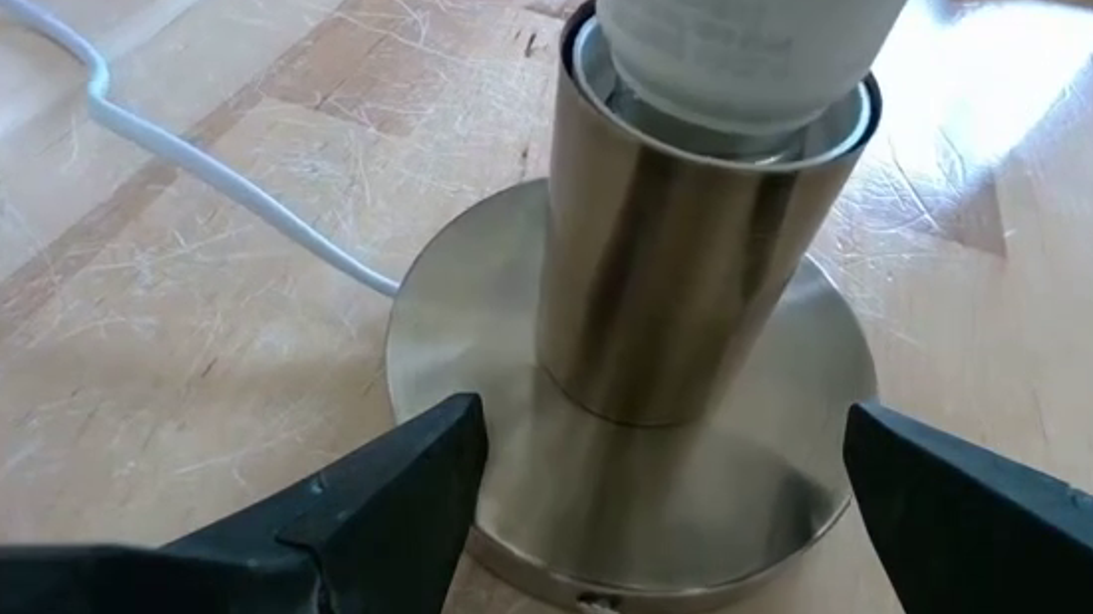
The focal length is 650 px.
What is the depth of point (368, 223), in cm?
14.9
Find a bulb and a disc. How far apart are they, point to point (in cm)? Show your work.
Bulb: at (746, 34), depth ≈ 6.7 cm
Disc: at (640, 521), depth ≈ 11.3 cm
Gap across the image ≈ 6.6 cm
Depth gap = 11.3 - 6.7 = 4.6 cm
Straight-line distance = √(gap across the image² + depth gap²) = √(6.6² + 4.6²) = 8.0 cm
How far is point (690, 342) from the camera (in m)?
0.104
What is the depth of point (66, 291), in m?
0.126
